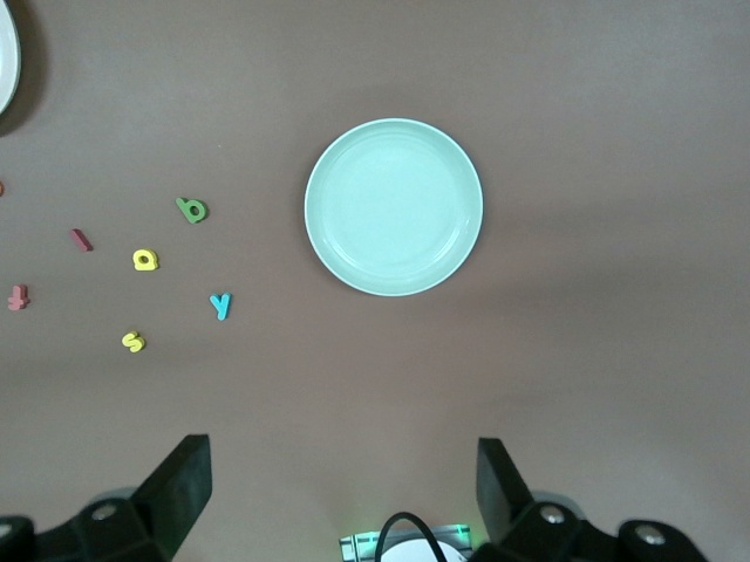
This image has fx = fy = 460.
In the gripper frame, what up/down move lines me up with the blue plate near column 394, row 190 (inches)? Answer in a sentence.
In the gripper's frame, the vertical correction needed to align with the blue plate near column 394, row 190 is 4.9 inches up.
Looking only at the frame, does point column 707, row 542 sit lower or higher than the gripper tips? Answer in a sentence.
Point column 707, row 542 is lower in the frame.
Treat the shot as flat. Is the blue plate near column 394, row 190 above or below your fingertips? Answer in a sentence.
In the shot, the blue plate near column 394, row 190 is above the fingertips.
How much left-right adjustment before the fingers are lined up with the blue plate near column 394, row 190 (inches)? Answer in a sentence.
The off-center distance of the blue plate from the gripper centerline is 1.3 inches to the right.
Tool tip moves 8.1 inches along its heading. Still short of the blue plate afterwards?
Yes.
